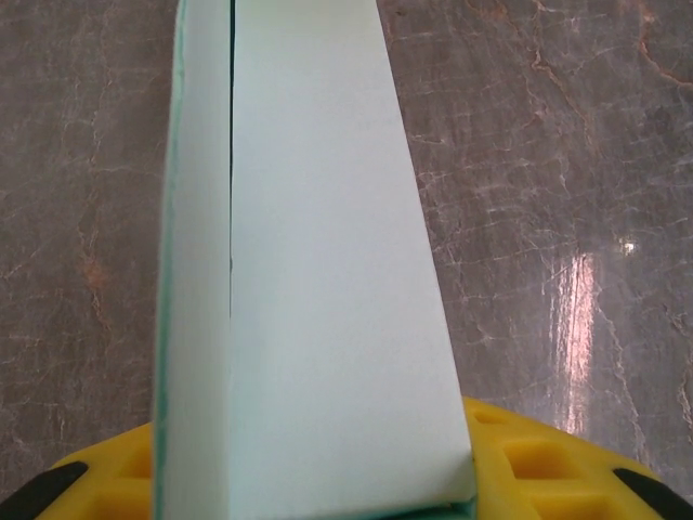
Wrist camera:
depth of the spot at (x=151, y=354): 0.204 meters
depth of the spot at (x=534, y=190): 0.226 meters
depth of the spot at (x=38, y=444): 0.191 meters
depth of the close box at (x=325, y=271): 0.077 meters
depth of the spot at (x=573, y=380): 0.194 meters
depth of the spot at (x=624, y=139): 0.235 meters
